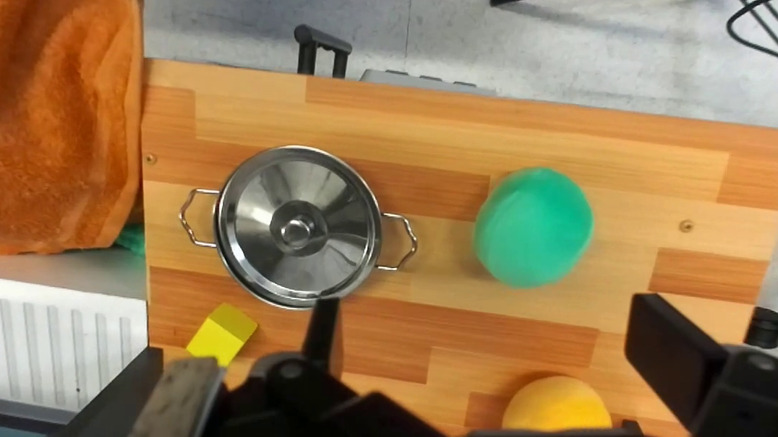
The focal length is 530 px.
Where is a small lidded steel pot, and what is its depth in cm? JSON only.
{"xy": [297, 227], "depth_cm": 32.7}
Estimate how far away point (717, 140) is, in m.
0.306
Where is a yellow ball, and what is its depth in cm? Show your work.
Location: (558, 404)
Edge pixels: (508, 403), (604, 403)
Size in pixels = 604 - 508 = 96 px
Actual size ≈ 6.1 cm
Depth = focal length * actual size / size in pixels = 530 * 6.1 / 96 = 33.7 cm
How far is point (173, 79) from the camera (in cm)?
33.9
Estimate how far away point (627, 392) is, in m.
0.355
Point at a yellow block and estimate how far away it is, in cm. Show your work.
Location: (223, 334)
Edge pixels: (202, 322), (239, 350)
Size in pixels = sqrt((239 - 202)^2 + (350 - 322)^2) = 46 px
Actual size ≈ 3.0 cm
Depth = focal length * actual size / size in pixels = 530 * 3.0 / 46 = 34.6 cm
